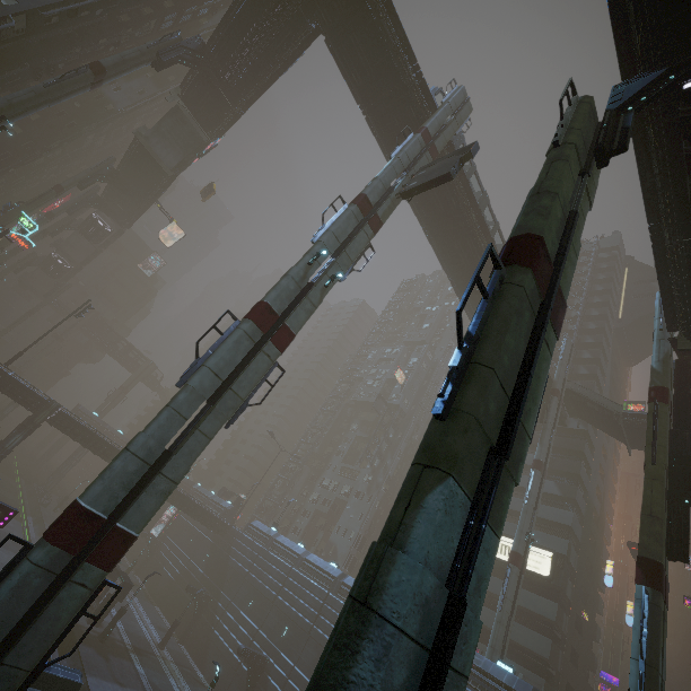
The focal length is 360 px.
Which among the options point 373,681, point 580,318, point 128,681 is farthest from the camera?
point 580,318

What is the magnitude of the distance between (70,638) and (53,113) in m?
57.3

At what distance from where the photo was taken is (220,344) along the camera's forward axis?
1389 cm

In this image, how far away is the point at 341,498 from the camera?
6109 centimetres

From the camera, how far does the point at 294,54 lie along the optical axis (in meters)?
29.4

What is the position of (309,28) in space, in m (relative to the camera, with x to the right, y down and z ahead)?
(-2.71, -24.10, 27.10)

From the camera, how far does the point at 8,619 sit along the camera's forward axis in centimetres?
929

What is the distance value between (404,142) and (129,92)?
168ft

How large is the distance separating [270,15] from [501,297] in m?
32.4

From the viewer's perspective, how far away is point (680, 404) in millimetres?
19387

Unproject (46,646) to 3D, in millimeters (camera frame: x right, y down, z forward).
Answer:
(-8074, 8133, 9792)

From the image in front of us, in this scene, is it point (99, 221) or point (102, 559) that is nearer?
point (102, 559)

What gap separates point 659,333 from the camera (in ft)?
70.6

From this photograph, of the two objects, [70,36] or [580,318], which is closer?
[70,36]

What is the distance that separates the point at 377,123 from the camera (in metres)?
29.5

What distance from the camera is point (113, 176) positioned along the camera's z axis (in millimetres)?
47761

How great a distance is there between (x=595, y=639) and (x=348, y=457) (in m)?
40.5

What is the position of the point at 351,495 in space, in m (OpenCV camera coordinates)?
(1.02, 24.85, 60.44)

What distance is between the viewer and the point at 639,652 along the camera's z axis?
1330 centimetres

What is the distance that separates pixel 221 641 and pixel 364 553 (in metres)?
25.8

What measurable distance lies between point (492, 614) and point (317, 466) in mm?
38935

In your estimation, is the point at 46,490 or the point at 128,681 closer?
the point at 128,681

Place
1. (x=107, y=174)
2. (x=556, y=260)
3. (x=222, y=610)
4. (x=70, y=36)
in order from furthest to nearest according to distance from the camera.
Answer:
(x=107, y=174) → (x=222, y=610) → (x=70, y=36) → (x=556, y=260)
